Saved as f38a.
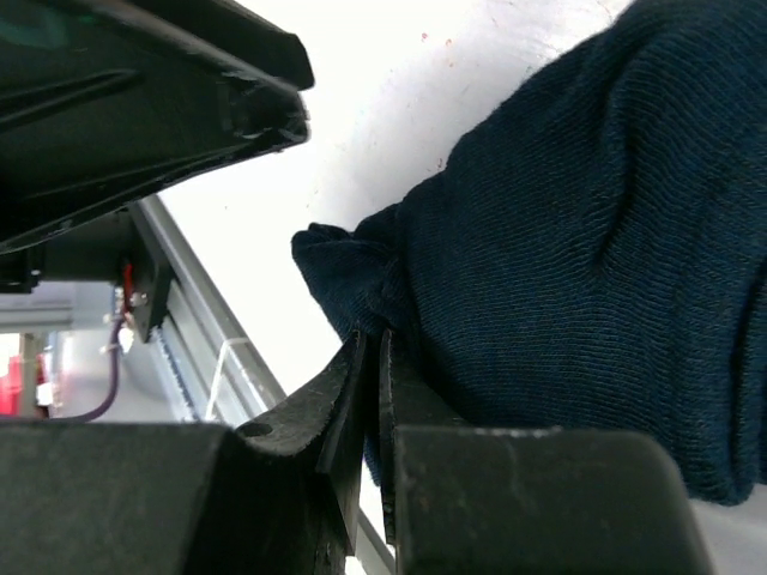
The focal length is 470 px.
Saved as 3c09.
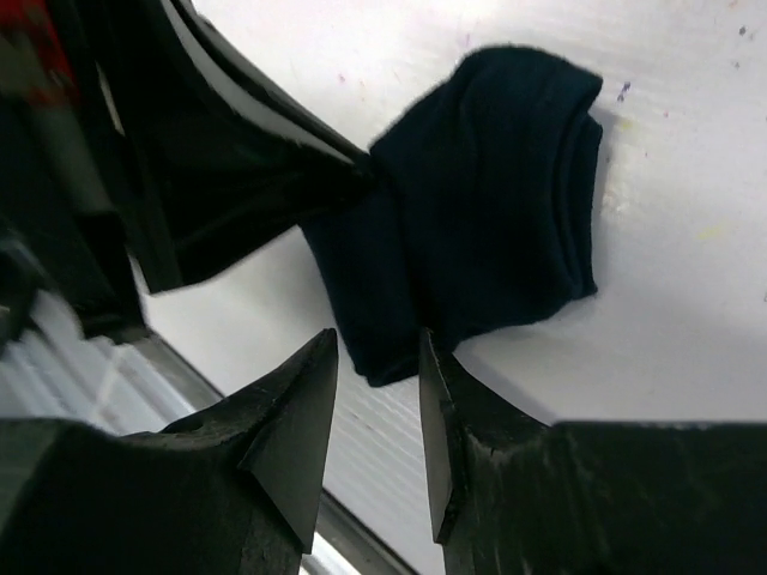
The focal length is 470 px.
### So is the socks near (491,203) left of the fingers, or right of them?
Right.

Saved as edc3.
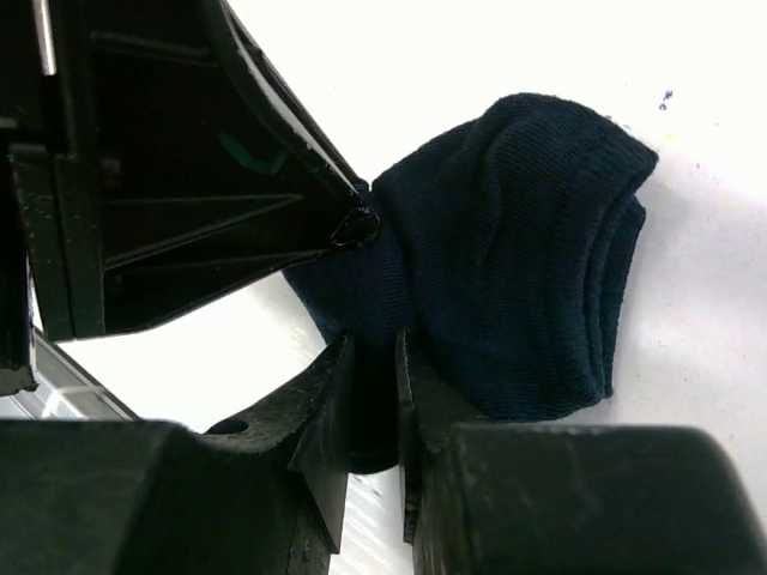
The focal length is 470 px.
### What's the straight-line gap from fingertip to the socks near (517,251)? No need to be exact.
Roughly 5 centimetres.

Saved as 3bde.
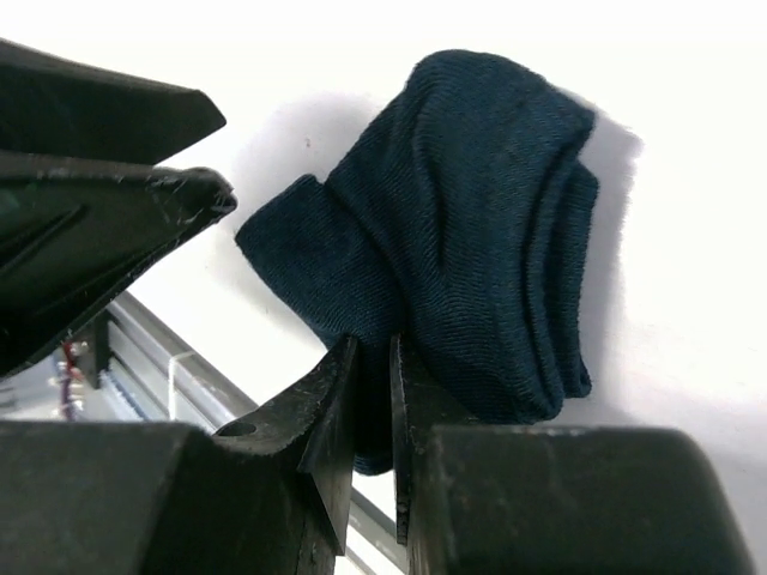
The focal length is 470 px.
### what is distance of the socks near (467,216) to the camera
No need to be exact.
Roughly 11 centimetres.

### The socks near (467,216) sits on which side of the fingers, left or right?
Right.

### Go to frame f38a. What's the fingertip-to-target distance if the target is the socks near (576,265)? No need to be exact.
Roughly 7 centimetres.

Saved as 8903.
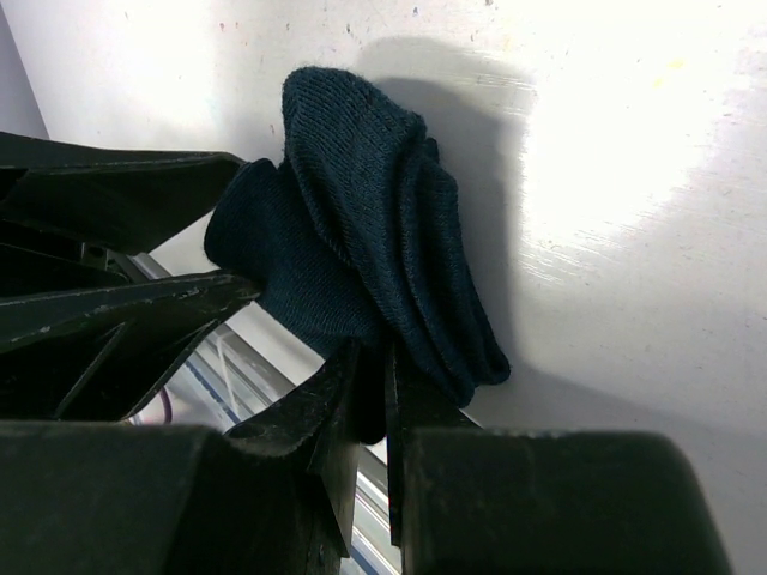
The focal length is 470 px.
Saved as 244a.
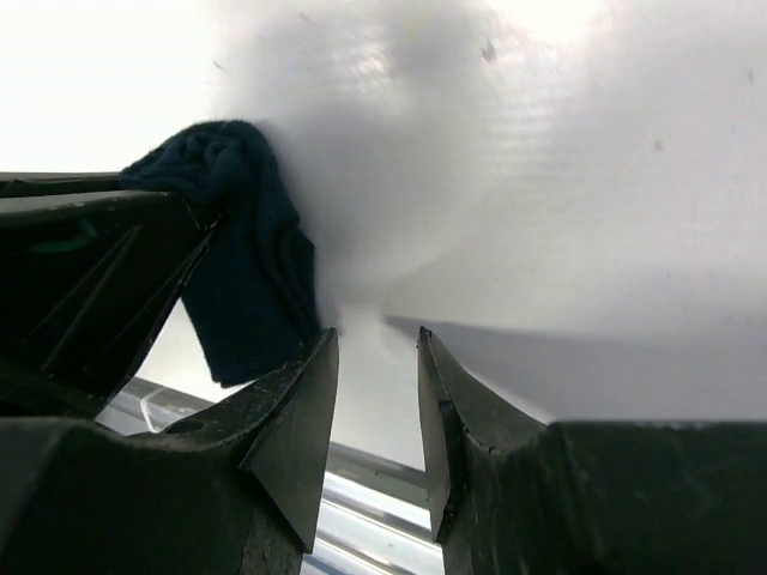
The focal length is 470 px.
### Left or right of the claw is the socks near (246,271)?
Left.

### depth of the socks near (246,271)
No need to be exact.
Roughly 17 centimetres.

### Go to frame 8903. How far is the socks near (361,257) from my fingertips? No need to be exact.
Roughly 3 centimetres.

